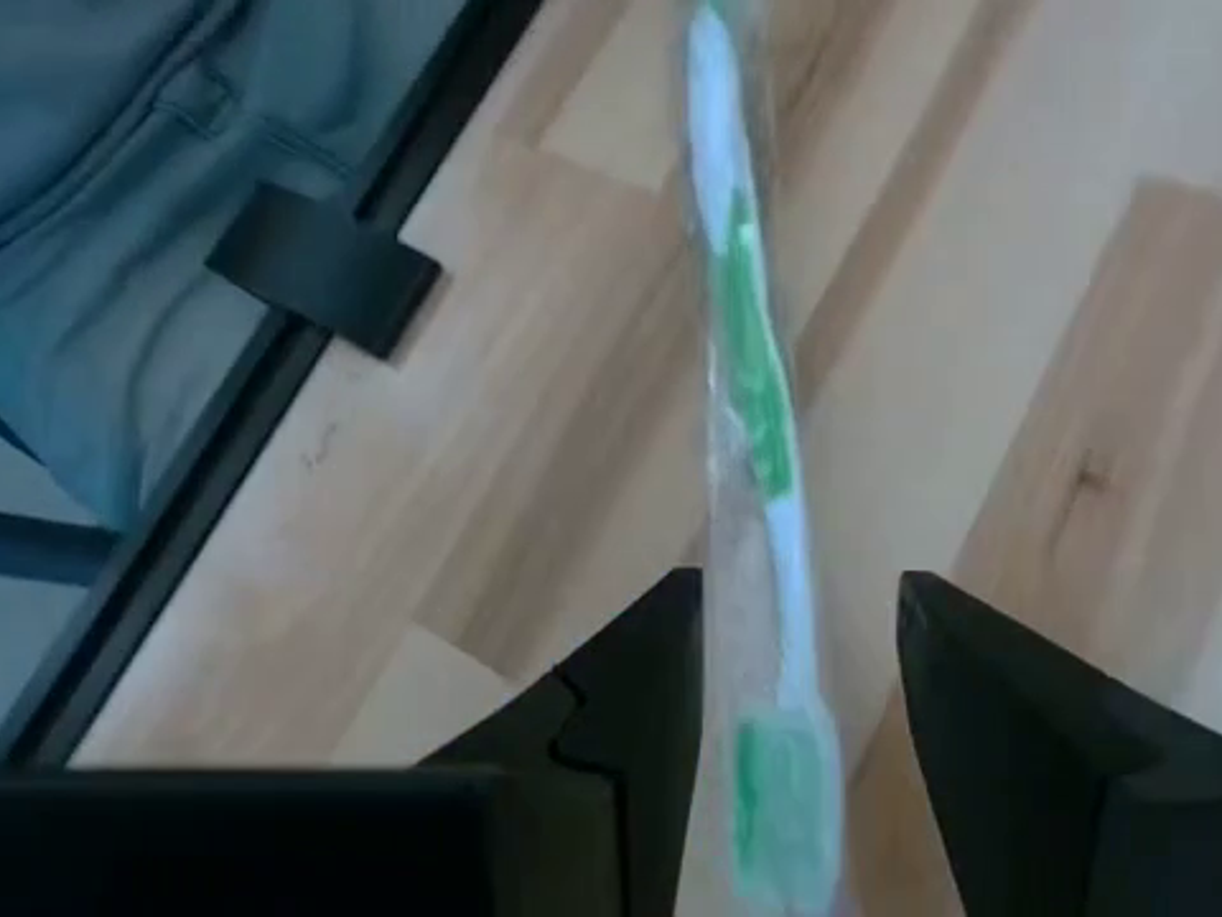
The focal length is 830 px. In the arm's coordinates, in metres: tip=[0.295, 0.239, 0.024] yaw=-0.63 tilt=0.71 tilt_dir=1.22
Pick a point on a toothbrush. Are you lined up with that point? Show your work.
Toothbrush: pixel (787, 762)
Where the gripper would land if it went straight down: (834, 631)
Error right in the image ≈ -0.008 m
Error up in the image ≈ -0.021 m
Image right, in the arm's axes = (cos(yaw), sin(yaw)) = (cos(-0.63), sin(-0.63)) = (0.808, -0.589)
Image up, in the arm's axes = (-sin(yaw), cos(yaw)) = (0.589, 0.808)
Move = error right × image right + error up × image up = -0.008 × (0.808, -0.589) + (-0.021) × (0.589, 0.808) = (-0.019, -0.012) m
Goal = tip + move = (0.295, 0.239) + (-0.019, -0.012) = (0.276, 0.227) m
Length of the move = √((-0.019)² + (-0.012)²) = 0.022 m
Lined up (within 0.02 m)? 0.022 ≥ 0.02, so no
